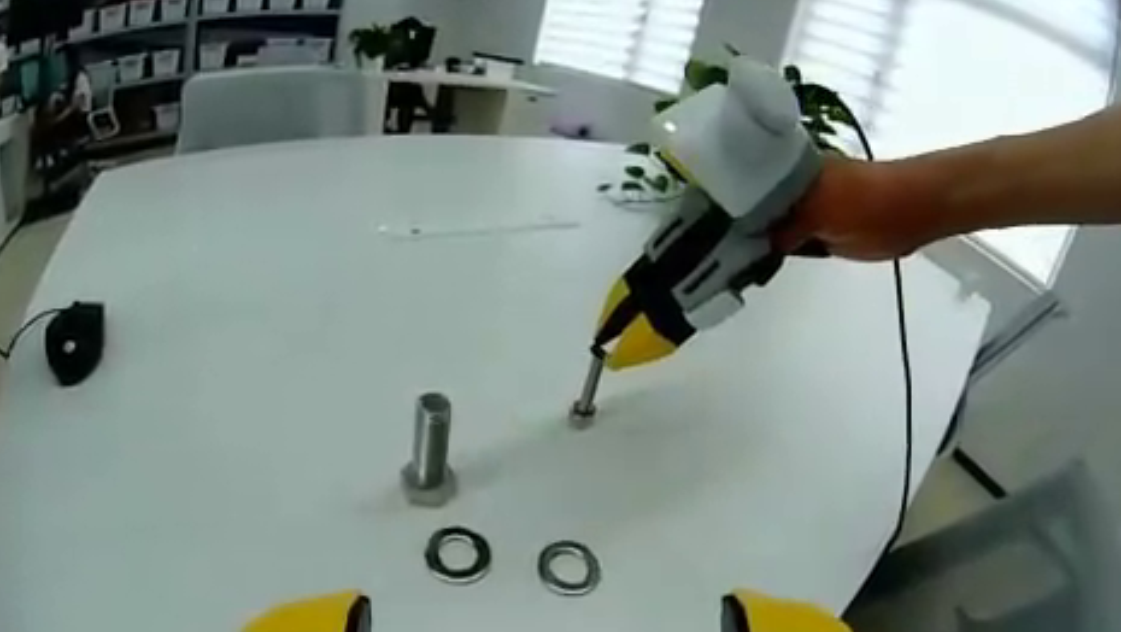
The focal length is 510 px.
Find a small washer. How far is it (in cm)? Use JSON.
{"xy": [476, 541], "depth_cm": 27.5}
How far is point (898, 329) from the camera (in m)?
0.726
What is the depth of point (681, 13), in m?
2.715
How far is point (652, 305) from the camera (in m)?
0.325
